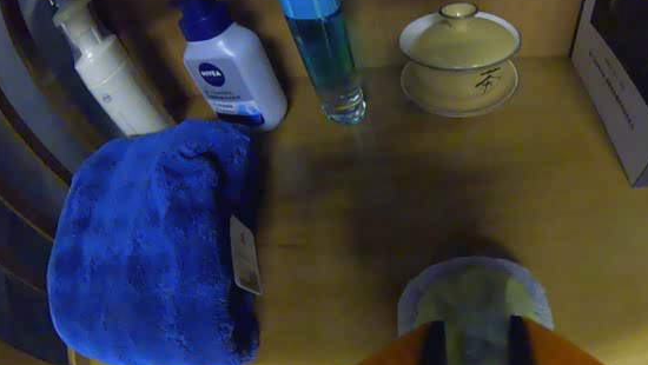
Operator: Does pixel (596,178) fall at a range of less than 20 in from the camera?
Options: Yes | No
Robot: Yes
Operator: Find the depth of pixel (599,238).
Options: 24.0 in | 7.5 in | 13.4 in | 4.2 in
Robot: 7.5 in
Operator: How far away does pixel (242,261) sit from the point where this was shot?
Options: 5.3 in | 8.8 in | 3.2 in
Robot: 8.8 in
Operator: Need the farther of pixel (586,319) and pixel (218,147) from the camera.
Options: pixel (586,319) | pixel (218,147)
Robot: pixel (218,147)
Operator: From where this photo was taken, how far away is pixel (407,177)?
Options: 45.8 in | 21.8 in | 10.3 in
Robot: 10.3 in
Operator: Pixel (596,178) to pixel (218,147), how far?
Options: 5.5 in | 32.7 in | 10.0 in | 18.1 in
Robot: 10.0 in
Operator: Depth estimate for pixel (456,174), please.
Options: 9.9 in | 7.1 in | 13.9 in
Robot: 9.9 in
